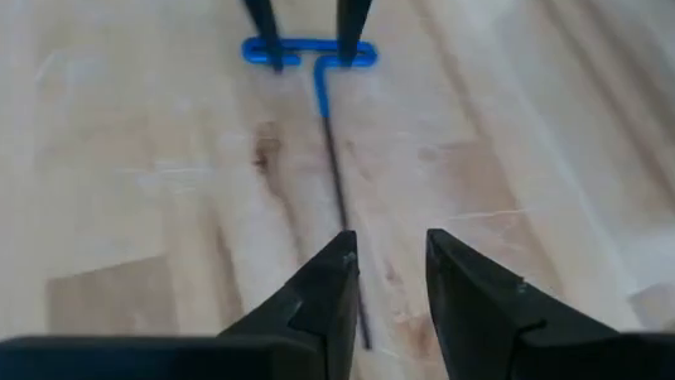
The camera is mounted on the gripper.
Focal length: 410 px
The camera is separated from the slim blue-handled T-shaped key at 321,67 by 237 mm.
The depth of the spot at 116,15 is 223 mm.
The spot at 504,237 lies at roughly 215 mm from the camera.
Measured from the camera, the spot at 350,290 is 81 mm away.
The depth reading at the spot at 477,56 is 269 mm.
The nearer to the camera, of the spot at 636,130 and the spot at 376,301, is the spot at 376,301.
